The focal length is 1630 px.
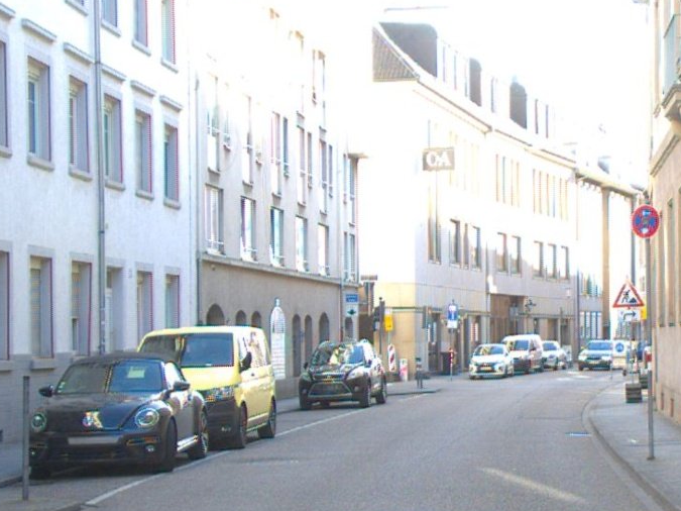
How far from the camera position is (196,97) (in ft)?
126

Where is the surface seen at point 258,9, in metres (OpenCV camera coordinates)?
(-2.19, -6.34, 44.92)

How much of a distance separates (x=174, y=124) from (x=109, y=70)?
5.01 meters

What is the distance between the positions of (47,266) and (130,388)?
5450mm

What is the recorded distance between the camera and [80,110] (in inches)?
1197

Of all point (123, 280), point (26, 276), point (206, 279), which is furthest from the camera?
point (206, 279)

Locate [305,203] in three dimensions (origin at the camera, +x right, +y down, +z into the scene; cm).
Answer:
(-108, -152, 5053)

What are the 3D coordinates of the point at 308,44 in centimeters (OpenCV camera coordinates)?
(-98, -621, 5128)

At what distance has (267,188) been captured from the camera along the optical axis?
45.5 meters

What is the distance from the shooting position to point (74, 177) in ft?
95.7

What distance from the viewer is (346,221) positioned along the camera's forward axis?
57424 millimetres

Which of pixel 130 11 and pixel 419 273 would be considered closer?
pixel 130 11

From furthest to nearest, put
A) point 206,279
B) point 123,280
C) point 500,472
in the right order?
1. point 206,279
2. point 123,280
3. point 500,472

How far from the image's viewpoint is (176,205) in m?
36.2

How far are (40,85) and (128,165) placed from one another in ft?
15.9

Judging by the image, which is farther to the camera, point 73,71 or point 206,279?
point 206,279

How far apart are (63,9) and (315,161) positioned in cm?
2354

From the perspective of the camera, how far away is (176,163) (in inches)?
1448

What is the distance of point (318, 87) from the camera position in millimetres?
52862

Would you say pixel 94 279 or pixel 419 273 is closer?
pixel 94 279

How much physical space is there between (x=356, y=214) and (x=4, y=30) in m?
34.0

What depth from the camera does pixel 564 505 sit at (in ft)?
51.0

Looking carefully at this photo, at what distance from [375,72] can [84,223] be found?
141 feet
